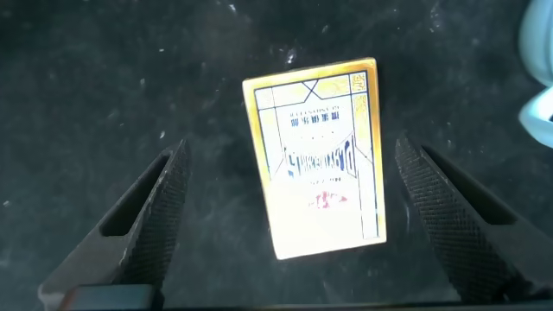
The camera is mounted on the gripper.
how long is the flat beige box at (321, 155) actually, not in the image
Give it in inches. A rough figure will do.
I'd say 4 in.

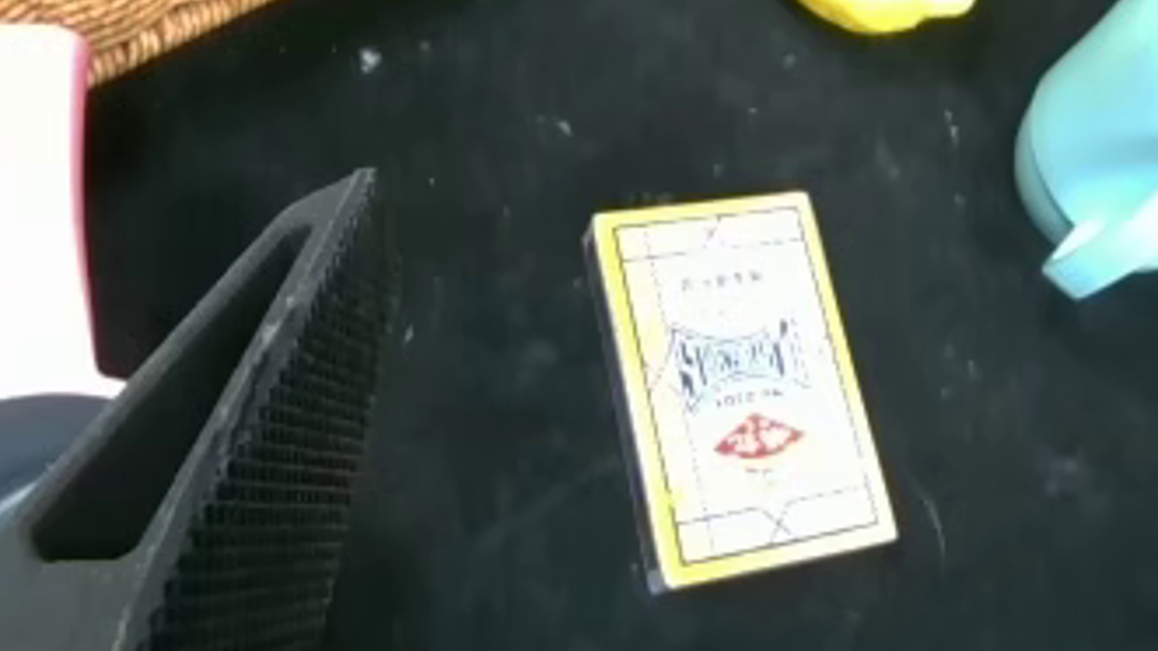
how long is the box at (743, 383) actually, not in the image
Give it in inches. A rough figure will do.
I'd say 4 in.

